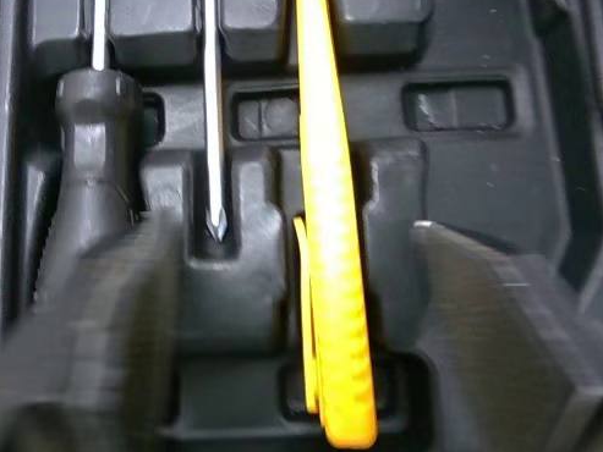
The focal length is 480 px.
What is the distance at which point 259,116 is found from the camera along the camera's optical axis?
12.6 cm

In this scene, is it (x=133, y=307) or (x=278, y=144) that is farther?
(x=278, y=144)

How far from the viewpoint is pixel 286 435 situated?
0.115 metres

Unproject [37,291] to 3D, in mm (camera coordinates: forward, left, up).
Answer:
(109, 62, -15)

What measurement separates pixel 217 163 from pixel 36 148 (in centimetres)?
4.6

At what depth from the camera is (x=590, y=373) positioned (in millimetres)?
64

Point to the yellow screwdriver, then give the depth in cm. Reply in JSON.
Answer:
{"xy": [332, 275], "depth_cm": 10.8}

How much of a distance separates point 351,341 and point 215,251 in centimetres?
3.7

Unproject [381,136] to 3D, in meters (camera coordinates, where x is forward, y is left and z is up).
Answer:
(0.126, -0.021, 0.024)

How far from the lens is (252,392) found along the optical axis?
0.117m

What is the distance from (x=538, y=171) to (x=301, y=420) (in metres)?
0.086

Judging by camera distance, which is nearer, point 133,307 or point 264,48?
point 133,307

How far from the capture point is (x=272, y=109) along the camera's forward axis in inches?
4.99

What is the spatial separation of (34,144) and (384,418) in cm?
10.8

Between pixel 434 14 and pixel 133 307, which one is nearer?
pixel 133 307

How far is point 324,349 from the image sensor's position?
0.107 meters

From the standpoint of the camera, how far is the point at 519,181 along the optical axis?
124 millimetres

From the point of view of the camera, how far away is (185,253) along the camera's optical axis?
110mm
